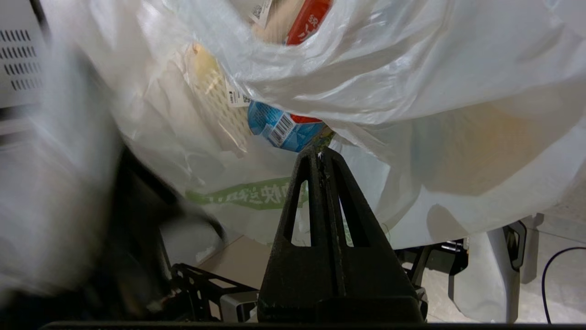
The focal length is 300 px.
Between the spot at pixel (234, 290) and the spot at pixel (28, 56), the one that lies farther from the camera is the spot at pixel (28, 56).
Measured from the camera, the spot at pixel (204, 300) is 67.0 centimetres away.
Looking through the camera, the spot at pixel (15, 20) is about 75.4 centimetres away.
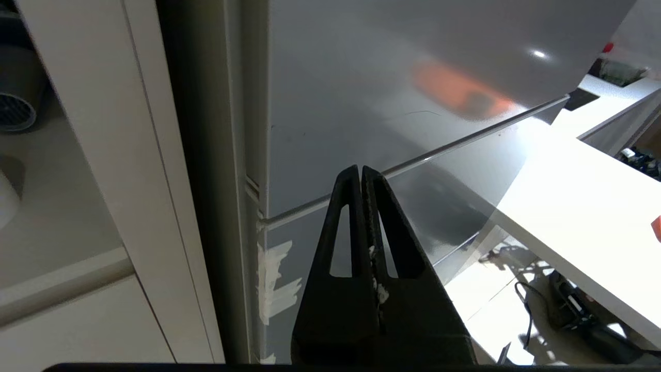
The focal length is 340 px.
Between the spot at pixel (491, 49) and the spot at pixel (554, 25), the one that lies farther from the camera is the spot at pixel (554, 25).
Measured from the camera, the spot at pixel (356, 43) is 22.0 centimetres away.
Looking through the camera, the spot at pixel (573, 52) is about 46.8 centimetres away.
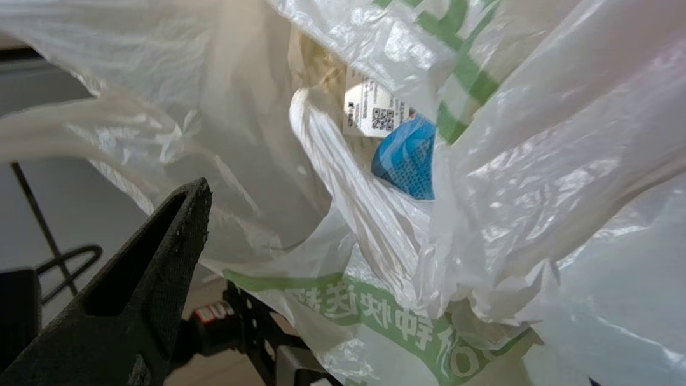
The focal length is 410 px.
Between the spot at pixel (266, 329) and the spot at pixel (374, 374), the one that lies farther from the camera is the spot at pixel (266, 329).
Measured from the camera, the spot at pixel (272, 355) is 64.2 centimetres away.
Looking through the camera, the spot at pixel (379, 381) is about 21.8 centimetres away.
